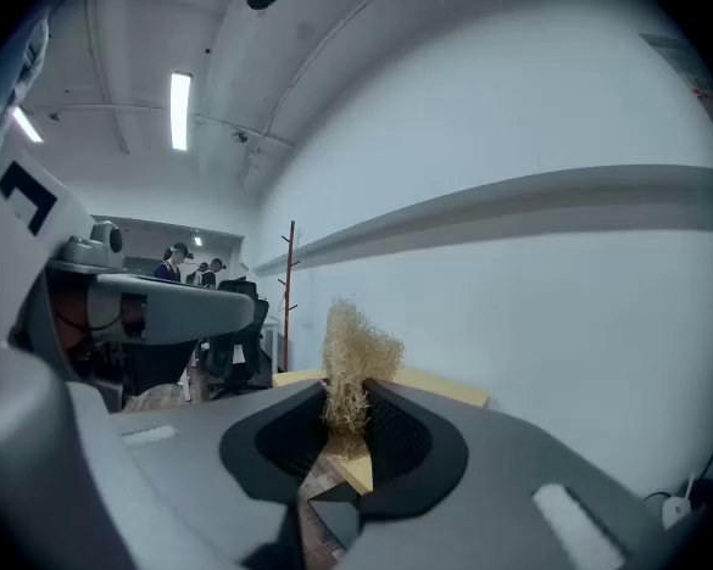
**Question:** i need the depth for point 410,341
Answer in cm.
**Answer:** 84.6

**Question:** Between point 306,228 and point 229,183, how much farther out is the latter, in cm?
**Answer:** 138.3

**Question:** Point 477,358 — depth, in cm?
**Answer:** 60.6

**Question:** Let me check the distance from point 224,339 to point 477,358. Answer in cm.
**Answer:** 160.3

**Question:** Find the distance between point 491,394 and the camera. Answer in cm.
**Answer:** 53.0

